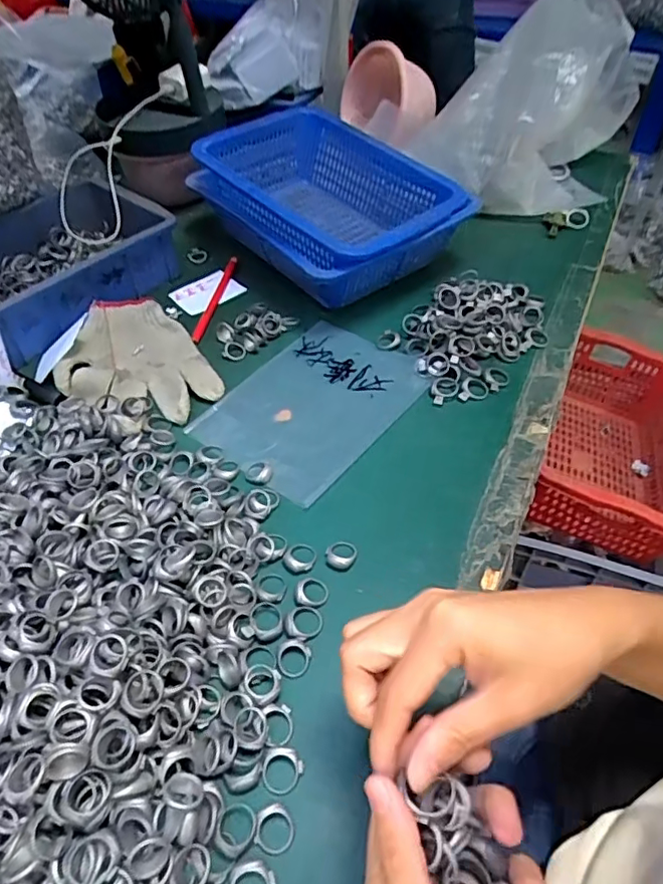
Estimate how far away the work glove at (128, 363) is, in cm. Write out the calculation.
Opposite edges: (53, 380), (222, 380)
Actual size ≈ 16.3 cm
Size in the image = 222 - 53 = 169 px
Focal length ≈ 570 px
Distance = focal length · actual size / size in the image = 570 · 16.3 / 169 = 55.0 cm
